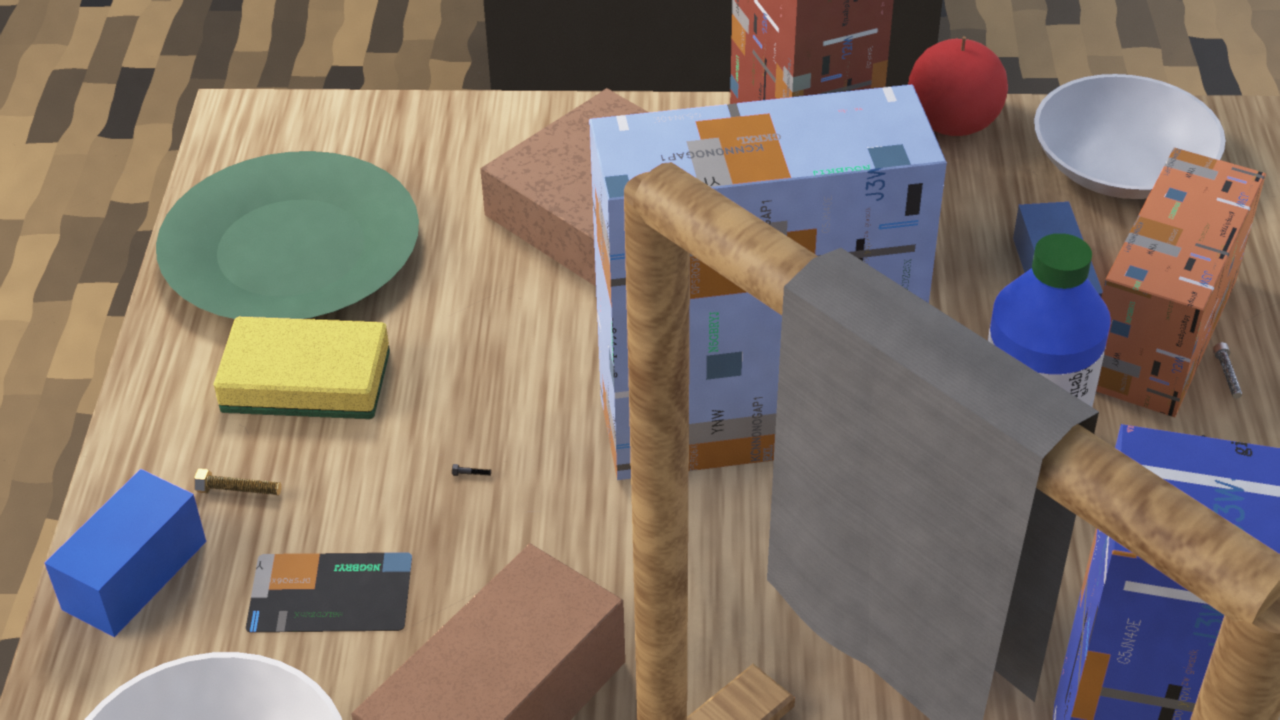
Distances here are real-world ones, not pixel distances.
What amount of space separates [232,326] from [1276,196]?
2.264ft

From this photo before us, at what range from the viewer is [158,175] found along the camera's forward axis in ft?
8.760

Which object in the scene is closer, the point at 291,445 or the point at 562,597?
the point at 562,597

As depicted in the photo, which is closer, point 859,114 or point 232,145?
point 859,114

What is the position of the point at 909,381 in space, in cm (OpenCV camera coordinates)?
(8.5, 0.7, 60.0)

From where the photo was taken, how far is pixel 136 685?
3.068 feet

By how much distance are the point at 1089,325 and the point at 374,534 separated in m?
0.411

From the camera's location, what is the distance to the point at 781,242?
25.29 inches

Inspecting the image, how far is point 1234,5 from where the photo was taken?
9.618ft

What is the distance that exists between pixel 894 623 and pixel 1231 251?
0.522 metres

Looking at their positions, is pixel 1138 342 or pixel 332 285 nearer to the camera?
pixel 1138 342

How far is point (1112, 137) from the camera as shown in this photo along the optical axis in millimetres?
1309

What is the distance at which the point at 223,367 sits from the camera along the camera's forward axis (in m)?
1.130

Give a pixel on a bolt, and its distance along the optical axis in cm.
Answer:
(469, 471), 109.5 cm

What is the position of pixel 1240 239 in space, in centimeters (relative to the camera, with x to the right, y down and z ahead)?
(35.9, -7.2, 113.3)

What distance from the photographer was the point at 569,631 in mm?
950

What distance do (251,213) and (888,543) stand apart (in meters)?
0.721

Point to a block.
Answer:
[126, 552]

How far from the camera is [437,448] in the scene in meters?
1.115
